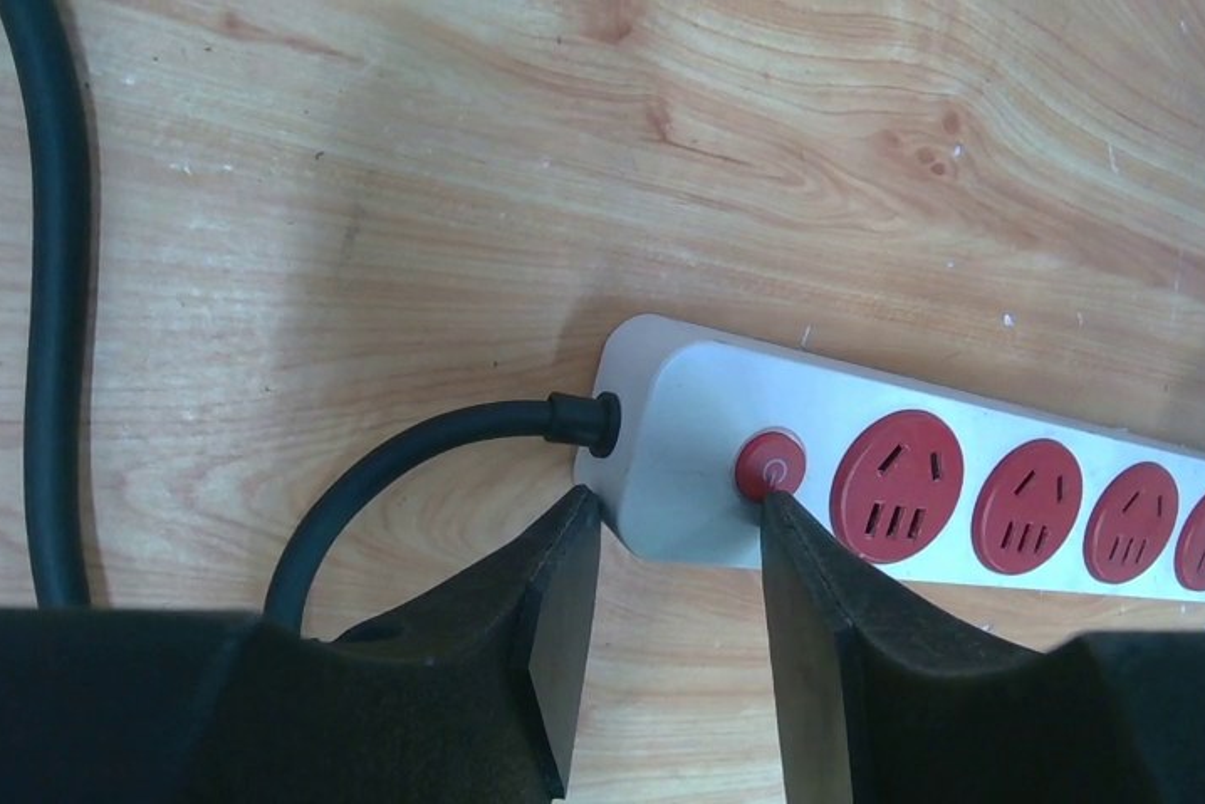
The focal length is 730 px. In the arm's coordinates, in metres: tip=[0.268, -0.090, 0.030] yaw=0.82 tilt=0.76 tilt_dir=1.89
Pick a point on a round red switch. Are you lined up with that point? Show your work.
Round red switch: pixel (769, 469)
Going straight down, the gripper lands at: (682, 498)
Gap right in the picture ~ 0.016 m
Gap up in the picture ~ 0.007 m
Picture right, in the arm's axes = (cos(yaw), sin(yaw)) = (cos(0.82), sin(0.82)) = (0.682, 0.731)
Picture up, in the arm's axes = (-sin(yaw), cos(yaw)) = (-0.731, 0.682)
Move = gap right * picture right + gap up * picture up = 0.016 * (0.682, 0.731) + 0.007 * (-0.731, 0.682) = (0.006, 0.016) m
Goal = tip + move = (0.268, -0.090) + (0.006, 0.016) = (0.274, -0.074) m
Distance to move = sqrt(0.006**2 + 0.016**2) = 0.017 m
Lined up (within 0.02 m)? 0.017 < 0.02, so yes
